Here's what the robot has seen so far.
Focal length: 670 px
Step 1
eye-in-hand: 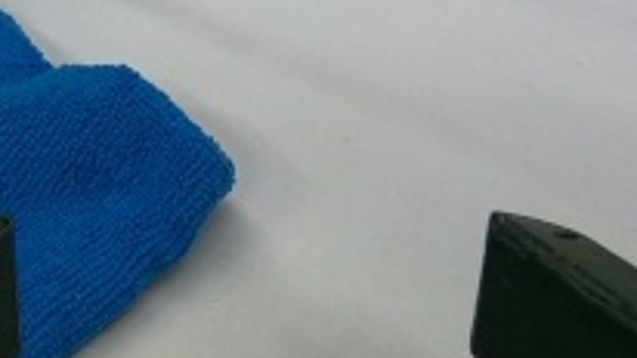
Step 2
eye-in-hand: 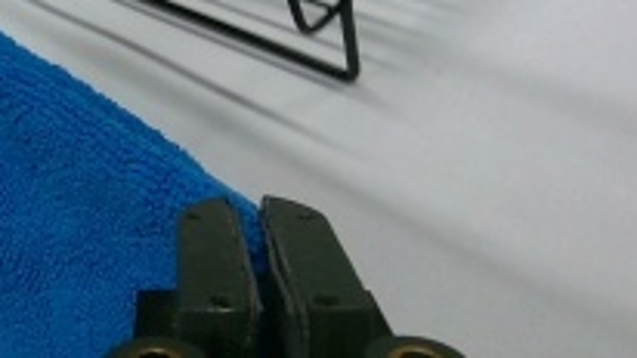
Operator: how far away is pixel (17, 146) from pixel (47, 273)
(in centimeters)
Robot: 3.1 cm.
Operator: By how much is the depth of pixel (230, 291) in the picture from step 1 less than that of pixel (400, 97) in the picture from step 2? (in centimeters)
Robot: 7.7 cm.
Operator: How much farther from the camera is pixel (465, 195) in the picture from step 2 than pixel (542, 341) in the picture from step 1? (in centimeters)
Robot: 12.1 cm.
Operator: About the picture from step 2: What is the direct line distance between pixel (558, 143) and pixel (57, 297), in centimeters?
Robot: 15.4 cm.
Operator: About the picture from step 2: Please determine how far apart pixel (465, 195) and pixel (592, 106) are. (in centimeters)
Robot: 5.1 cm.
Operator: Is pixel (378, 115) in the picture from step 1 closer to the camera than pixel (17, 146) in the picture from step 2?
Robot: Nope.
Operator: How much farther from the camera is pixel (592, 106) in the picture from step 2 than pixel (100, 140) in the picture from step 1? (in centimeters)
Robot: 5.6 cm.
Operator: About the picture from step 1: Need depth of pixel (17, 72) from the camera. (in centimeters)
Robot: 19.7 cm.
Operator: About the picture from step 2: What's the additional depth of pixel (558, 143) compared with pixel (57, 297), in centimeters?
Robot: 7.8 cm.
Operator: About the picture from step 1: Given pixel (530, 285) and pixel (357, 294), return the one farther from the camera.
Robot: Pixel (357, 294).
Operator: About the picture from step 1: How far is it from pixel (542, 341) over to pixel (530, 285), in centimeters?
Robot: 0.7 cm.
